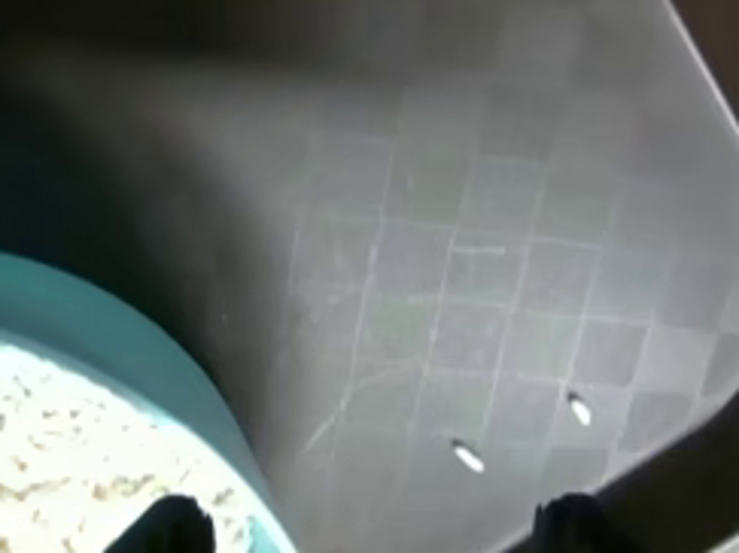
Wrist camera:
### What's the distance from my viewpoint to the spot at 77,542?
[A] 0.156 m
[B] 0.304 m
A

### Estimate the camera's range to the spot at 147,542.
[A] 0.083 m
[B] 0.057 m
A

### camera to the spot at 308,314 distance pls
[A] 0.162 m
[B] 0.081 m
A

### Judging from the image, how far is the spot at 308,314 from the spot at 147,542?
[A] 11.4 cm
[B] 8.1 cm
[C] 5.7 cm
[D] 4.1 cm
B

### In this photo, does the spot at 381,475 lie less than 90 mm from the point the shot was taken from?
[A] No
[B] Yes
A

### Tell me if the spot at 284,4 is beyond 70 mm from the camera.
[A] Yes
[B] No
A

